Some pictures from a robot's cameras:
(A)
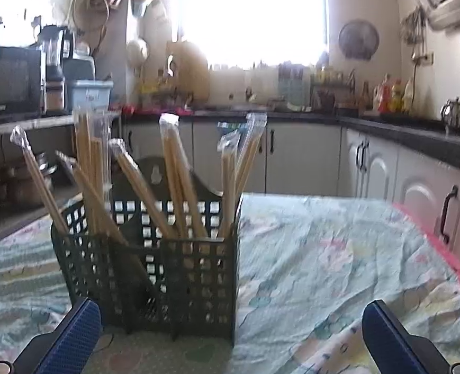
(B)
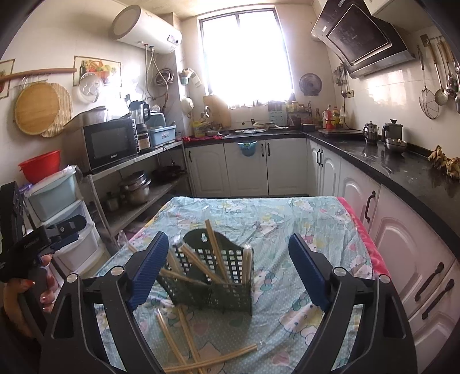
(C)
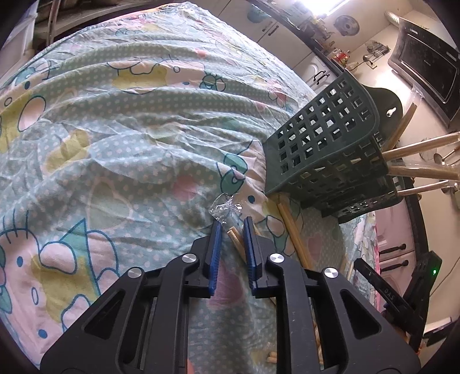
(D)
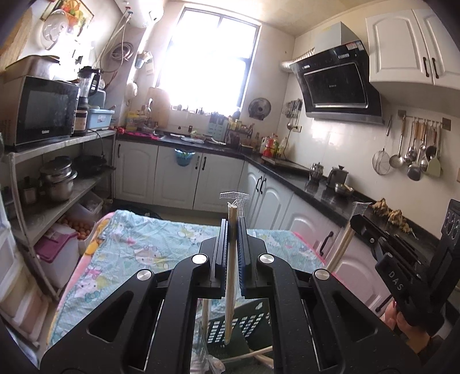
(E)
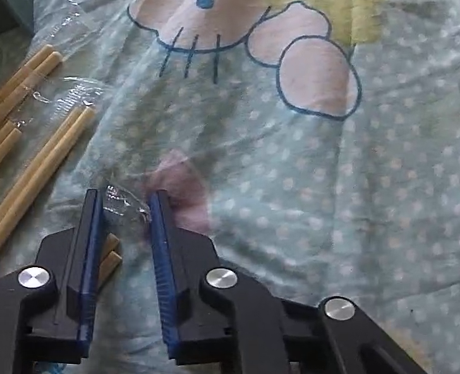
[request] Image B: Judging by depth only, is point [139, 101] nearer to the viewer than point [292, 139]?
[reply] yes
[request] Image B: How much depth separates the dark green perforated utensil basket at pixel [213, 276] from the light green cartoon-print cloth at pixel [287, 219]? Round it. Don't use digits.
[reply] thirty centimetres
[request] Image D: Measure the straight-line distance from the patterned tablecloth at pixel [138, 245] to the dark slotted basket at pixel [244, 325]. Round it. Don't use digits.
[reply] thirty-seven centimetres
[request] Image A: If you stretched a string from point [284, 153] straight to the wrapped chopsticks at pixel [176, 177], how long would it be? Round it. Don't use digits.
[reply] one hundred forty-nine centimetres
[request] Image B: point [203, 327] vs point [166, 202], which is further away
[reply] point [166, 202]
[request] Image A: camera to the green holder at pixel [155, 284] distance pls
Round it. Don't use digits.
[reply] twenty-seven centimetres
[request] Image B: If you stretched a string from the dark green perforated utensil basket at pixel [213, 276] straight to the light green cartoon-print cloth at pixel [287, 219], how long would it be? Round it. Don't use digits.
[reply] thirty-eight centimetres
